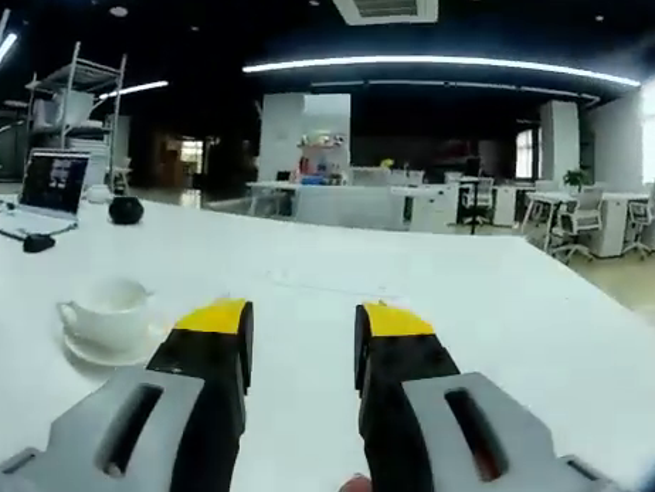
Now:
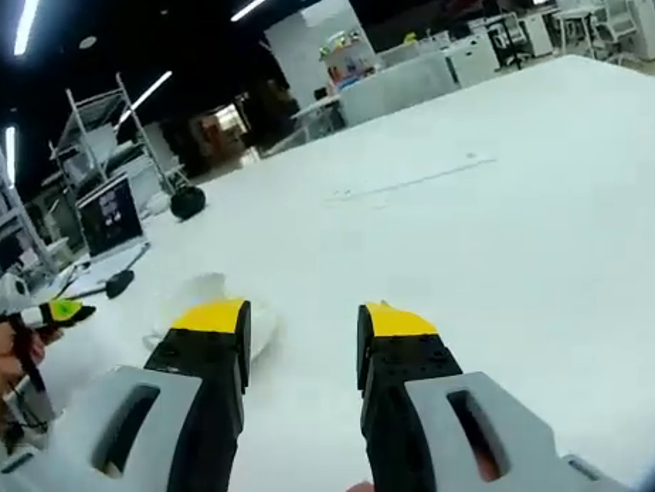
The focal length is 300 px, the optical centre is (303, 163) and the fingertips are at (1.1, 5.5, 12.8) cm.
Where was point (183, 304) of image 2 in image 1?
[105, 295]
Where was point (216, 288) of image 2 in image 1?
[137, 298]
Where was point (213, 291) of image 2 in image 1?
[135, 301]
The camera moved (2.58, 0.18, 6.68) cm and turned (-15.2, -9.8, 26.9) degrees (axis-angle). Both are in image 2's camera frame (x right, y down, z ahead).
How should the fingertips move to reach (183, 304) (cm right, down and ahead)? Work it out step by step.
In image 1: (105, 295)
Lens distortion: too large to triangulate
Depth by eye: about 28.6 cm
Right of the camera: about -13.2 cm
Down from the camera: about 15.6 cm
Offset = (right, down, depth) - fingertips = (-13.2, 15.6, 28.6) - (1.1, 5.5, 12.8) = (-14.3, 10.1, 15.8) cm
Between the fingers? no
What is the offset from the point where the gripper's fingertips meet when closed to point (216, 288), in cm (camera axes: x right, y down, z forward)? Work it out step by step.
In image 1: (137, 298)
Lens distortion: too large to triangulate
Depth by eye: about 29.0 cm
Right of the camera: about -9.3 cm
Down from the camera: about 13.3 cm
Offset = (right, down, depth) - fingertips = (-9.3, 13.3, 29.0) - (1.1, 5.5, 12.8) = (-10.4, 7.8, 16.2) cm
Between the fingers? no
